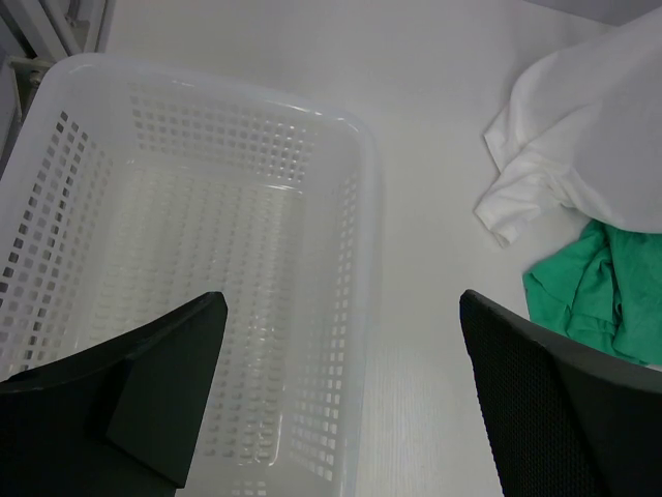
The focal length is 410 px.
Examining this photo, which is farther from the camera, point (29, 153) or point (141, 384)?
point (29, 153)

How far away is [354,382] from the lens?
29.4cm

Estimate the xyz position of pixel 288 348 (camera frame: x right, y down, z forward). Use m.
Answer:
(-0.046, 0.096, 0.389)

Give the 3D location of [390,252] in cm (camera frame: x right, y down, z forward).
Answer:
(6.0, 0.3, 44.8)

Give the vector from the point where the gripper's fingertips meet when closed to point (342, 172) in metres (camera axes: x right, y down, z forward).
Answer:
(0.005, -0.090, 0.225)

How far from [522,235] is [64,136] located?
0.487 meters

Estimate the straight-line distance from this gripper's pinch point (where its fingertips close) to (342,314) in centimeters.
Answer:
17.4

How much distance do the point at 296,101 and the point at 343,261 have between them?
0.144 m

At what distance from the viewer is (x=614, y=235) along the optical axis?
0.500 metres

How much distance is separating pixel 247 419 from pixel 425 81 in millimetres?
455

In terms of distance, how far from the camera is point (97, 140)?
13.91 inches

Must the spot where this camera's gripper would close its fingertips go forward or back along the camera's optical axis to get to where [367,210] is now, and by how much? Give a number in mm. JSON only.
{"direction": "forward", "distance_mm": 187}

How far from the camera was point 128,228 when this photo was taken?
1.248ft

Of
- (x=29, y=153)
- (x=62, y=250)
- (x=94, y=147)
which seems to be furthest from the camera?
(x=94, y=147)

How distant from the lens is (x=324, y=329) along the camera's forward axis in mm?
346

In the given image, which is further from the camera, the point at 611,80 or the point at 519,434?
the point at 611,80

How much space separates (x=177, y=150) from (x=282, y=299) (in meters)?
0.177

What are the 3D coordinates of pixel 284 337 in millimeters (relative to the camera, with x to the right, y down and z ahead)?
(-50, 85, 392)

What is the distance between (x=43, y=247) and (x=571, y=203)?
578mm

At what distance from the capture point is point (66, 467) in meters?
0.069

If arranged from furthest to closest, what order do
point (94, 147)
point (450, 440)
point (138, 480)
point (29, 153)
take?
point (450, 440)
point (94, 147)
point (29, 153)
point (138, 480)

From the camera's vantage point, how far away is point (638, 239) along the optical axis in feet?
1.631

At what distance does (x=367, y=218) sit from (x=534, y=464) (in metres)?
0.254

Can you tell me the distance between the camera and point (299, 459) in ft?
1.076

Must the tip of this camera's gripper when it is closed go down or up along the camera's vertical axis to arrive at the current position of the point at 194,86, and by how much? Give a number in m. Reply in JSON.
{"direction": "up", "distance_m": 0.153}

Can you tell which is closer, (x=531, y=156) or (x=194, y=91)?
(x=194, y=91)

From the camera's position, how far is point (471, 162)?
0.511 m
